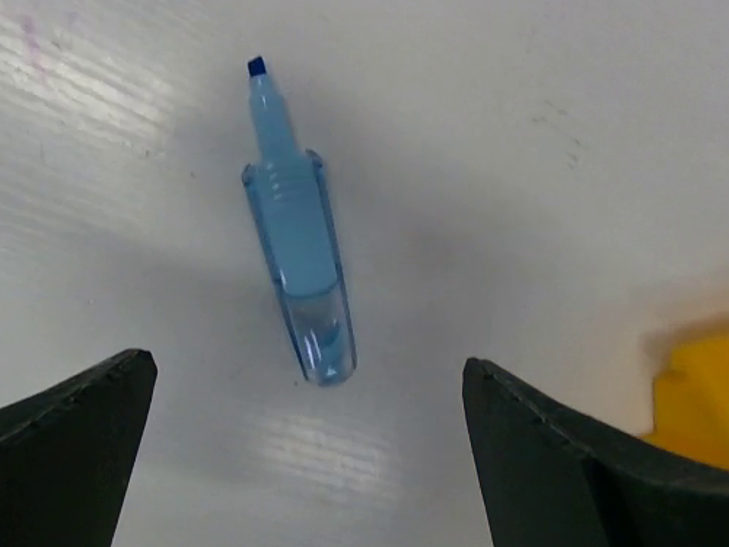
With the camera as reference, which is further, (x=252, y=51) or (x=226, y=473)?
(x=226, y=473)

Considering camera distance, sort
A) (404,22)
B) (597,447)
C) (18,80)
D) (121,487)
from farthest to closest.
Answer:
(404,22), (18,80), (121,487), (597,447)

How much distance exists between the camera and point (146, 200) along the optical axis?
0.188 meters

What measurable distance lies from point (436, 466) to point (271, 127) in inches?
5.96

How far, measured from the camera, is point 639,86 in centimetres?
22.7

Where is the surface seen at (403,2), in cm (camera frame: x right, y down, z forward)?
(1.3, -9.1, 19.7)

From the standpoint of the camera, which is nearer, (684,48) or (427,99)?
(427,99)

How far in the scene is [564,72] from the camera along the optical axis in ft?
0.714

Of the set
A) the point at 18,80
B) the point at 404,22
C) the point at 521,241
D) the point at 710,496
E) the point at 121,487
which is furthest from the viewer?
the point at 521,241

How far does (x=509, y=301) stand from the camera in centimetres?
23.2

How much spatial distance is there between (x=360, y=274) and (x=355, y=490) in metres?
0.091

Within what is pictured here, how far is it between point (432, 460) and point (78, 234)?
0.163 meters

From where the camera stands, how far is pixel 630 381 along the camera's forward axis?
0.256 m

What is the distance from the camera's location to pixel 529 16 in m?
0.210

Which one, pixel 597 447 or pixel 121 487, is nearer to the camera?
pixel 597 447

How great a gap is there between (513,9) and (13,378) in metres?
0.216

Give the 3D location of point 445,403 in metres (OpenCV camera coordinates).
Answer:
(0.033, 0.053, 0.234)

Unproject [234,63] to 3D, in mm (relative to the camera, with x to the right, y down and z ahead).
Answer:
(-42, -68, 187)

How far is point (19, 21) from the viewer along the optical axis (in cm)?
16.8

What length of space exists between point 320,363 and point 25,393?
10.4 cm

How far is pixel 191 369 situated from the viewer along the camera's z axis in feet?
0.669

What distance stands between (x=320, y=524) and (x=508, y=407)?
5.88 inches

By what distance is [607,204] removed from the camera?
234 millimetres
